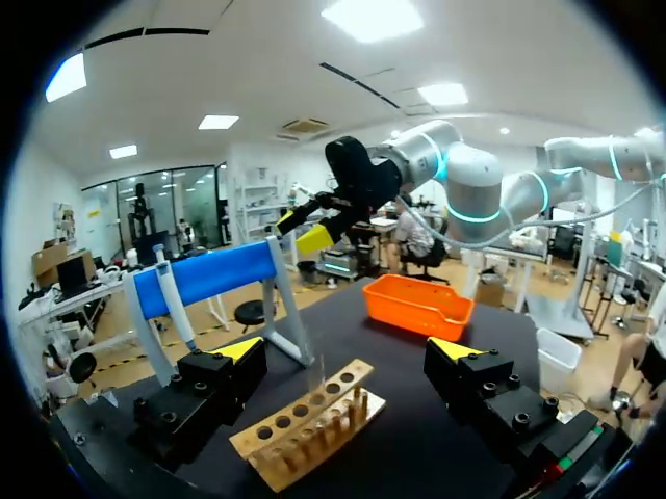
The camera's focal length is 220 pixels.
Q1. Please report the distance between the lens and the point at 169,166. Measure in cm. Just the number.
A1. 381.5

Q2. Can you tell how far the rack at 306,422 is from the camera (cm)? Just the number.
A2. 22.4

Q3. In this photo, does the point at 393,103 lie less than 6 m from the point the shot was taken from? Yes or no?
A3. yes

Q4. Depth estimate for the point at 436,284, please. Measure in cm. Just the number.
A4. 61.1

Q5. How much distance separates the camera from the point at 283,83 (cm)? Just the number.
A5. 198.6

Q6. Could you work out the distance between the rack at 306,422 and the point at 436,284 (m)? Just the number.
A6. 0.521

